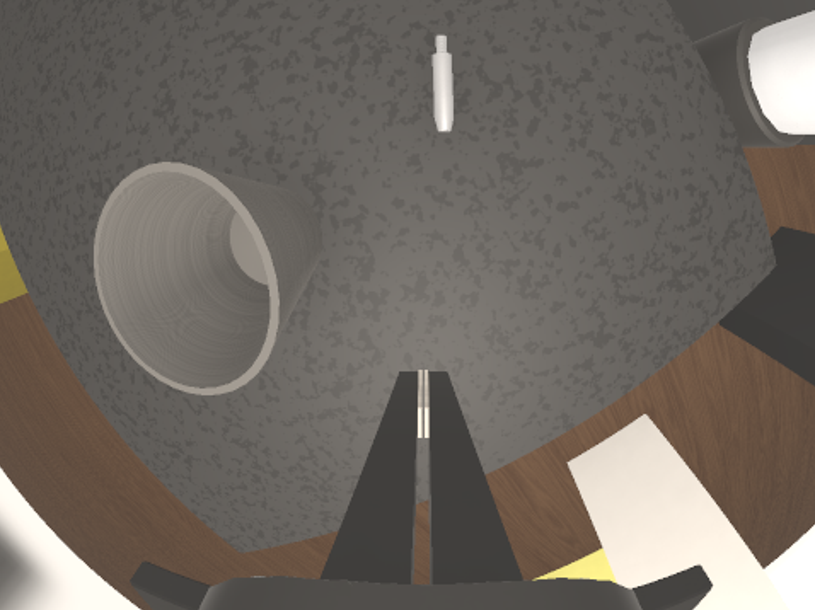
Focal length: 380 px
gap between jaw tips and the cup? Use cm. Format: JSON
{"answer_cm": 12.6}

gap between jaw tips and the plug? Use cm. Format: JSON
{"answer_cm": 13.5}

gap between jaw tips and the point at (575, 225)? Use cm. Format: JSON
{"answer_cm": 12.6}

